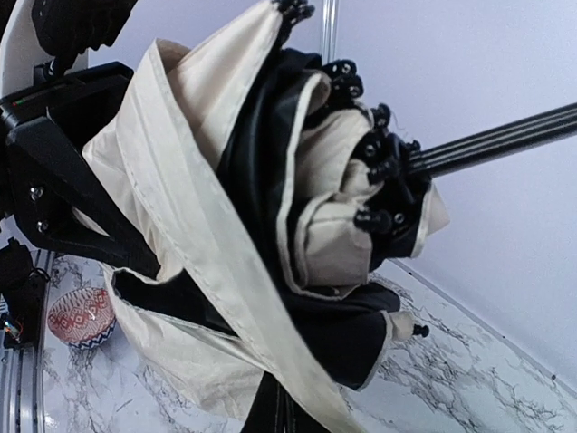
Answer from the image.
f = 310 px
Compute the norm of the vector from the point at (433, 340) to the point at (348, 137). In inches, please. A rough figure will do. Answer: ~20 inches
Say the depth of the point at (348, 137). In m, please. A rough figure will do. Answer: ~0.06 meters
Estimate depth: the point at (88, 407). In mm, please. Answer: ~298 millimeters
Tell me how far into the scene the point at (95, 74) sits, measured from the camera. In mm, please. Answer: ~129 millimeters
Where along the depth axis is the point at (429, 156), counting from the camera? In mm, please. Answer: ~71 millimeters
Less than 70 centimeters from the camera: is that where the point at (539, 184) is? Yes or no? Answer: yes
